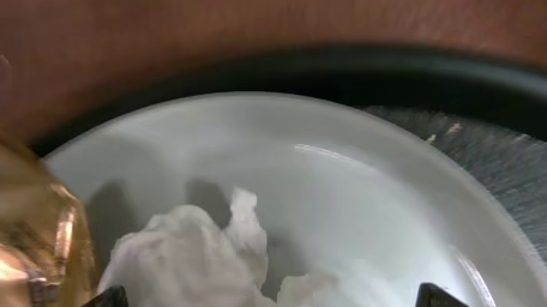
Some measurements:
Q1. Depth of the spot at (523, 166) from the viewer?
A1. 145 mm

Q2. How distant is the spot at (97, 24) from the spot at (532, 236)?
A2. 185 mm

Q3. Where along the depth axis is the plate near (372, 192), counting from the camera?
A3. 136 mm

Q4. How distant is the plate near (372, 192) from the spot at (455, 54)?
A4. 56 mm

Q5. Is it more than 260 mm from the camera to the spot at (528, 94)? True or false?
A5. false

